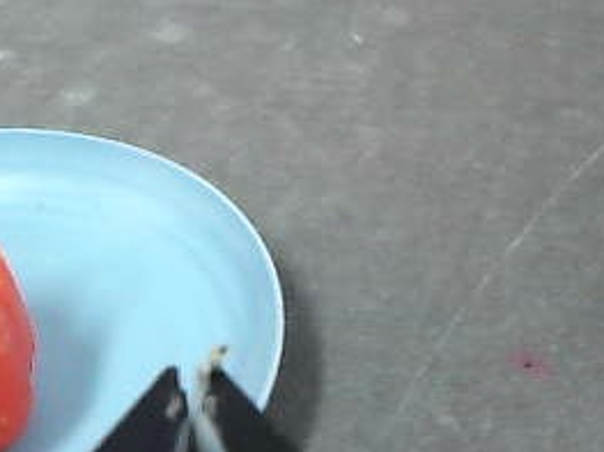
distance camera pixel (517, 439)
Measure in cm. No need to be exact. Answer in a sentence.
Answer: Along the camera's viewing axis, pixel (517, 439) is 28 centimetres out.
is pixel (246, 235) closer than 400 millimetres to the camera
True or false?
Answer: true
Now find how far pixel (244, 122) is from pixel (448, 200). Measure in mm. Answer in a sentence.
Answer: Measured point to point, pixel (448, 200) and pixel (244, 122) are 90 millimetres apart.
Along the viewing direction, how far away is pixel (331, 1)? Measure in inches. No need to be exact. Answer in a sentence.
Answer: From the lens, pixel (331, 1) is about 19 inches away.
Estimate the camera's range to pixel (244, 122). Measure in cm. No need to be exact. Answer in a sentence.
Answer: Relative to the camera, pixel (244, 122) sits at a depth of 40 centimetres.
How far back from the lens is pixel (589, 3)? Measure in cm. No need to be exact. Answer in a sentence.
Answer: In this image, the depth of pixel (589, 3) is roughly 48 centimetres.
